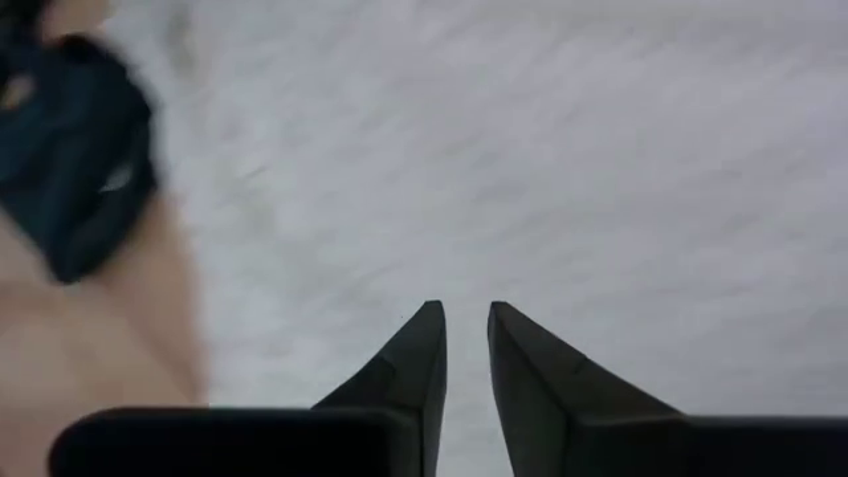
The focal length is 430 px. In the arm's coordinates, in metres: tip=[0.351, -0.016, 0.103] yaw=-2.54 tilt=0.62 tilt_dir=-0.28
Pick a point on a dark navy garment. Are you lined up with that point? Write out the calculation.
Dark navy garment: pixel (73, 151)
Going straight down, the gripper lands at: (541, 300)
Error right in the image ≈ -0.341 m
Error up in the image ≈ 0.107 m
Image right, in the arm's axes = (cos(yaw), sin(yaw)) = (cos(-2.54), sin(-2.54)) = (-0.824, -0.566)
Image up, in the arm's axes = (-sin(yaw), cos(yaw)) = (0.566, -0.824)
Move = error right × image right + error up × image up = -0.341 × (-0.824, -0.566) + 0.107 × (0.566, -0.824) = (0.342, 0.105) m
Target = tip + move = (0.351, -0.016) + (0.342, 0.105) = (0.693, 0.089) m
Length of the move = √(0.342² + 0.105²) = 0.358 m
Lined up (within 0.02 m)? 0.358 ≥ 0.02, so no
